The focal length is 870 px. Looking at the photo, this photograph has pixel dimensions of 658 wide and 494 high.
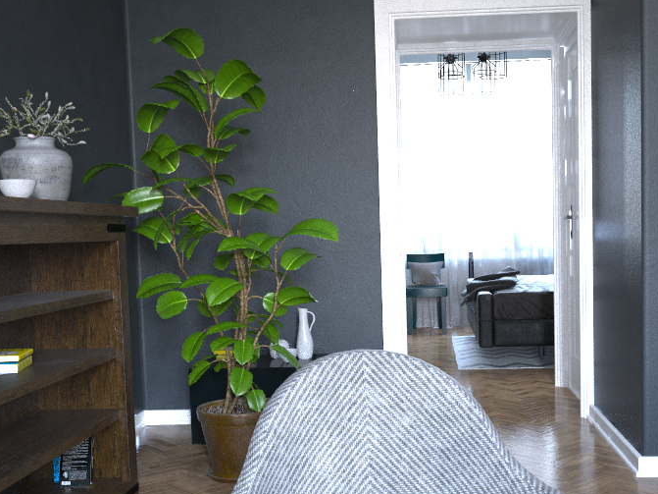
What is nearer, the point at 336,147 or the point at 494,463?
the point at 494,463

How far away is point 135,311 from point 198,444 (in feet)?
2.93

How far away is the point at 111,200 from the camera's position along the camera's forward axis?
180 inches

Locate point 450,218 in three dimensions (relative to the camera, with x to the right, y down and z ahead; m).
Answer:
(1.29, -0.30, 9.17)

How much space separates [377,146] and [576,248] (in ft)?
4.85

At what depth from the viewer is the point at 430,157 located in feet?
30.3

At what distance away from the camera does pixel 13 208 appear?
8.18 feet

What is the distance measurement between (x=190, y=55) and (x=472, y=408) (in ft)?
8.48

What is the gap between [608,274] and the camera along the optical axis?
4.19m

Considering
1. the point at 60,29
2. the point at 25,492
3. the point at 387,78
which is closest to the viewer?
the point at 25,492

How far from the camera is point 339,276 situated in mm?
4790

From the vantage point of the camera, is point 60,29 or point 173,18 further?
point 173,18

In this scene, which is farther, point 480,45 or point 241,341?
point 480,45

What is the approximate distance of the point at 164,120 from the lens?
4886 mm

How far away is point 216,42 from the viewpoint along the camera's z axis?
4843mm

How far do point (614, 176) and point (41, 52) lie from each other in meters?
2.61

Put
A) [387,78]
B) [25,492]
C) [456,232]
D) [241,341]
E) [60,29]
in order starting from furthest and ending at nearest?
1. [456,232]
2. [387,78]
3. [60,29]
4. [241,341]
5. [25,492]

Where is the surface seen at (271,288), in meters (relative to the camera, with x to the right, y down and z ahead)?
(-0.32, 0.23, 4.84)

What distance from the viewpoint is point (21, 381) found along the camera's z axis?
2.73 m

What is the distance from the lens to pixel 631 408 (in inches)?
147

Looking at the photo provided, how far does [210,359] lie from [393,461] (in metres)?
3.09

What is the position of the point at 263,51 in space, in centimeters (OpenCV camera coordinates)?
(-35, -105, 481)

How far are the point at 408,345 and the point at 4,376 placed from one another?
5.38 m
